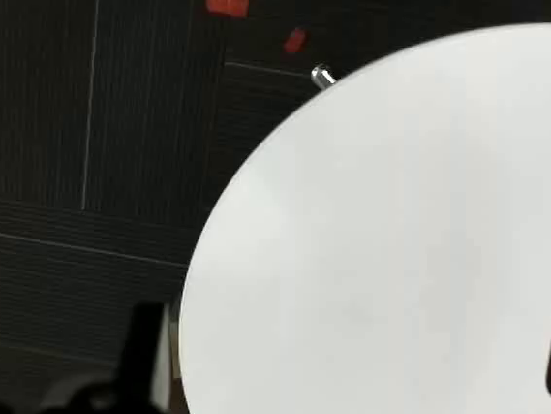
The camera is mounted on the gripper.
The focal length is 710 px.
1. How far back from the lens is point 430,298?
1: 32 cm
2: 65 cm
3: 8 cm
4: 16 cm
2: 65 cm
2. How far back from the lens is point 418,78?
1: 117 cm
2: 59 cm
2: 59 cm
3. How far back from the lens is point 93,304?
1: 228 cm
2: 363 cm
3: 89 cm
4: 143 cm
4: 143 cm
4. How far back from the lens is point 242,333?
1: 116 cm
2: 38 cm
3: 22 cm
4: 66 cm
4: 66 cm
